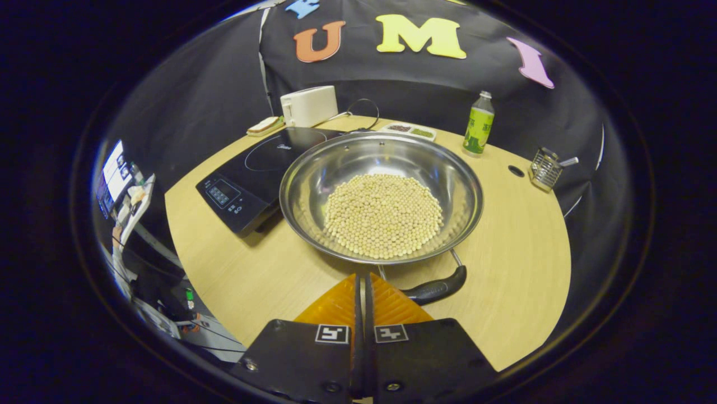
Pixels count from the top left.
pixel of the divided dish: (409,130)
the wide steel pot at (386,154) z distance from camera: 12.5 inches
white toaster position in the image: (308,105)
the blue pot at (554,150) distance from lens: no blue pot in this image
shallower of pixel (275,135) and pixel (347,170): pixel (347,170)
camera range to pixel (262,246): 9.4 inches
